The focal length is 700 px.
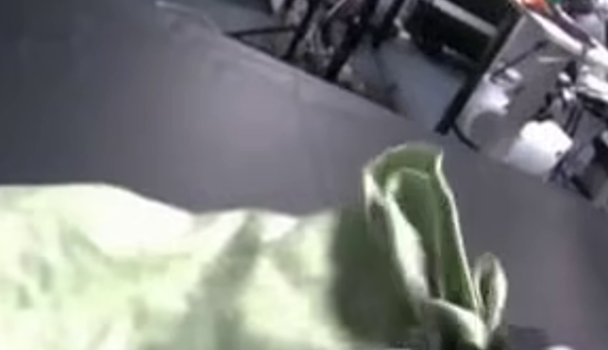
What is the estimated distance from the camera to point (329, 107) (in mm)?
605

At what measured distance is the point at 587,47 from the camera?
1.61 meters

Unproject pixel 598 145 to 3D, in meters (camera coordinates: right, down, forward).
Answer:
(1.450, -0.148, 3.245)

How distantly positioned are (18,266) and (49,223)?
1.09 inches

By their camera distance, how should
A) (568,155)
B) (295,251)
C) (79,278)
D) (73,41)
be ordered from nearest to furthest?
(79,278), (295,251), (73,41), (568,155)

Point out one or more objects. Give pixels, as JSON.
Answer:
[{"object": "shirt", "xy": [420, 240]}]

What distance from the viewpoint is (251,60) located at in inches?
23.73

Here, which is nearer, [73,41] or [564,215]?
[73,41]

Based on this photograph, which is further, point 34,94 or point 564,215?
point 564,215

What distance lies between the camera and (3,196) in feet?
1.09

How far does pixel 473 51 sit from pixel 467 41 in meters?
0.08

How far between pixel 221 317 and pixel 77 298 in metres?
0.06

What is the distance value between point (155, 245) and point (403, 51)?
11.386ft

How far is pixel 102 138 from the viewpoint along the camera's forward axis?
42.1cm

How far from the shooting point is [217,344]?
0.31 m

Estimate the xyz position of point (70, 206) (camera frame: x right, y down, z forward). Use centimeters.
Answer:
(-10.3, 1.4, 34.4)

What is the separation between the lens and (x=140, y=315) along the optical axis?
318 mm

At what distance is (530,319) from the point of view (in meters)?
0.48
